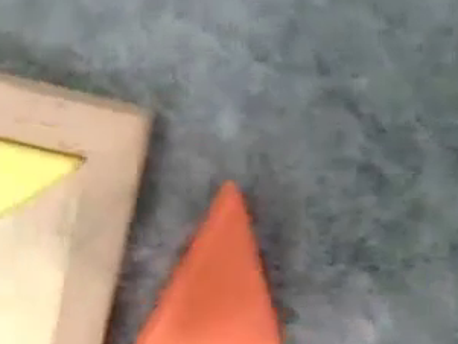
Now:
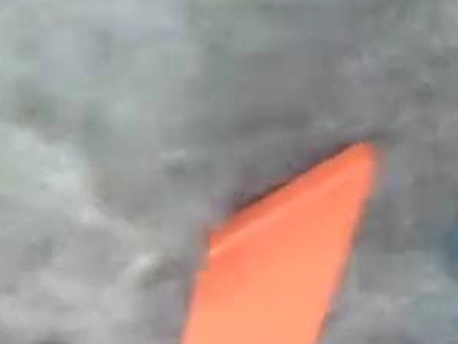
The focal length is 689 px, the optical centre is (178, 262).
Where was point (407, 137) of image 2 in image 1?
out of view
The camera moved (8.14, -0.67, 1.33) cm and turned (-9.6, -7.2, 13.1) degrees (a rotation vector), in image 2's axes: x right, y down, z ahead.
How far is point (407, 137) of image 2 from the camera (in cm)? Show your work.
Match in image 1: out of view, so can't triangulate
Depth by eye ≈ 12.6 cm
